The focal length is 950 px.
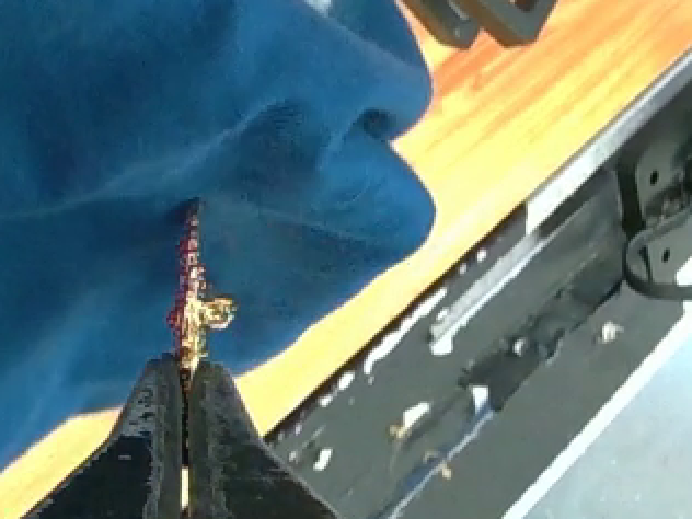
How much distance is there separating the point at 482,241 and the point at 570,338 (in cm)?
7.3

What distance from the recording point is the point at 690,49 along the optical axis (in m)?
0.408

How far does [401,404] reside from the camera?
13.48 inches

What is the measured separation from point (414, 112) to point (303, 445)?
18.9 cm

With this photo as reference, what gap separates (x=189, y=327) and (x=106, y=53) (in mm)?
47

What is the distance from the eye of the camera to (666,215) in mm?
414

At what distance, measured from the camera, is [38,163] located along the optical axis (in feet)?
0.378

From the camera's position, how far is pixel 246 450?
0.105 metres

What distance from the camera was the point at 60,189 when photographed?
11.7cm

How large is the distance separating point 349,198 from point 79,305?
5.4 cm

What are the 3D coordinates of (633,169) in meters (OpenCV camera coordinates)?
(0.110, -0.035, 0.391)

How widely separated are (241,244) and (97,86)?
0.174 feet

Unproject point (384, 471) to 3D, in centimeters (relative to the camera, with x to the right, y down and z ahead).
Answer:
(1.2, 7.6, 34.5)

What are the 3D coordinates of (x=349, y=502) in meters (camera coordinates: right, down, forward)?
(0.000, 0.086, 0.336)

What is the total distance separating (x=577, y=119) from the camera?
14.50 inches

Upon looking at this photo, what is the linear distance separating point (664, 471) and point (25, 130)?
447mm

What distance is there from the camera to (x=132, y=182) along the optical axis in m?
0.122

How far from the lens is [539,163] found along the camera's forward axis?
0.360m
